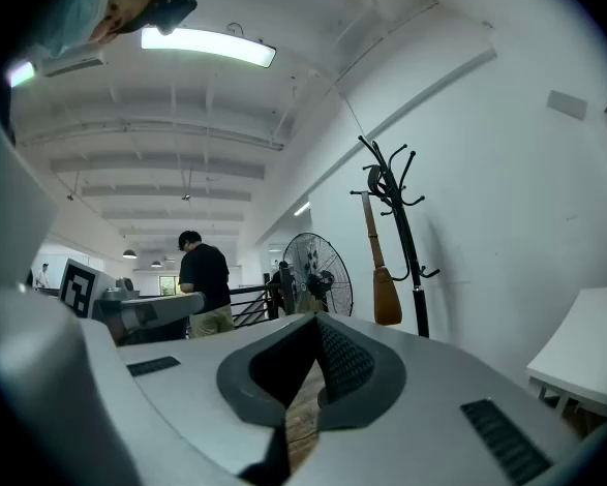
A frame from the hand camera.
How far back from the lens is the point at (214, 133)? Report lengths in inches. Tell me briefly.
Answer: The point at (214, 133) lies at roughly 79.8 inches from the camera.
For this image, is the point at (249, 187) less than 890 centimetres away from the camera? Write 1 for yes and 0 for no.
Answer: 1
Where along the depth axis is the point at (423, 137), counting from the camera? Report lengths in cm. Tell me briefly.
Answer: From where the picture was taken, the point at (423, 137) is about 74.1 centimetres away.
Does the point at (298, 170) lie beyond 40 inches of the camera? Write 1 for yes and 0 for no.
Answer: 1
